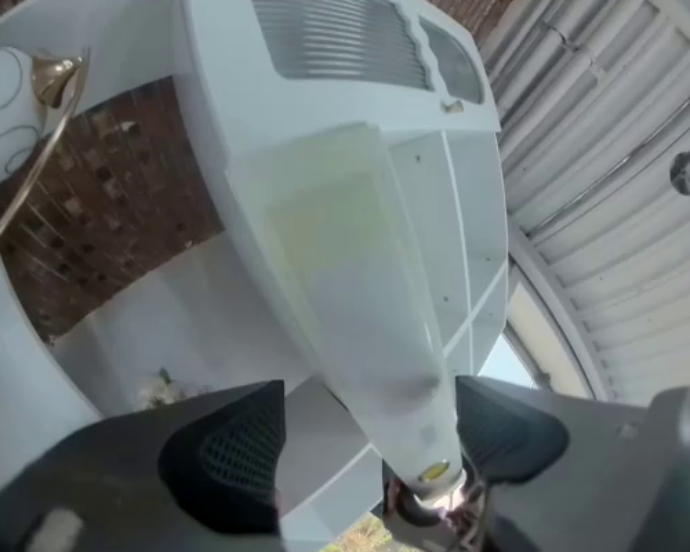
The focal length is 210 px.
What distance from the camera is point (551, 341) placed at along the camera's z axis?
3.553 feet

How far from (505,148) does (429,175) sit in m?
0.910

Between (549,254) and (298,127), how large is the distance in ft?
5.905

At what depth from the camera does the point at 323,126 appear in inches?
5.98

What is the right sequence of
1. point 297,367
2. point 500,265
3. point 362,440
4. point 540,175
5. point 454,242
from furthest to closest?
point 540,175 > point 297,367 > point 500,265 > point 454,242 > point 362,440

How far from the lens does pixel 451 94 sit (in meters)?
0.252

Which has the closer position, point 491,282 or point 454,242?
point 454,242

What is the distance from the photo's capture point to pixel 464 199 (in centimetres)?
56.0

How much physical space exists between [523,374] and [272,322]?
6.182ft

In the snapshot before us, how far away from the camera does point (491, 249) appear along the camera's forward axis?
0.566m

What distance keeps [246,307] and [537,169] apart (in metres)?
1.775

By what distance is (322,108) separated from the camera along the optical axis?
0.484 ft

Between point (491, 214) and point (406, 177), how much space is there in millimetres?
355

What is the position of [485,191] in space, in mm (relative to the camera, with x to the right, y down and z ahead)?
(401, -247, 497)

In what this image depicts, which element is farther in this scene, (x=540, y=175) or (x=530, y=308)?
(x=530, y=308)

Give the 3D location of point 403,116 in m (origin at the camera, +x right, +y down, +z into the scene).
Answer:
(0.064, -0.185, 0.198)

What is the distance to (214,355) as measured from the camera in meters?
0.629

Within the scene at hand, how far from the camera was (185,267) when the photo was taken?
0.694 meters

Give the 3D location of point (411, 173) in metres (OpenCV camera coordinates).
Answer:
(0.121, -0.191, 0.347)

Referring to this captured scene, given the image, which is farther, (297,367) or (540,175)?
(540,175)

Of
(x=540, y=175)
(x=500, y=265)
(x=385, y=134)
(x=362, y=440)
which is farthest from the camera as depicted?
(x=540, y=175)

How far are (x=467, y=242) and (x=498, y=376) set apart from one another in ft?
4.072

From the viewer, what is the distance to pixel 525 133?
2.147 ft
